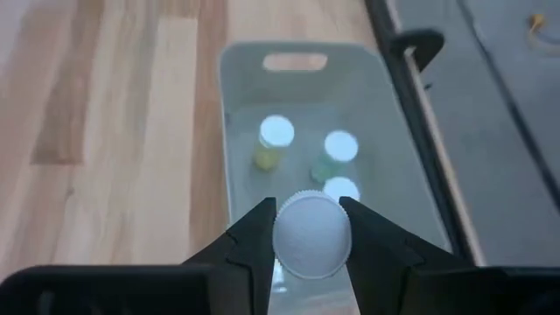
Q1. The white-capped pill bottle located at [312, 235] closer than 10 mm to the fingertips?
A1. nope

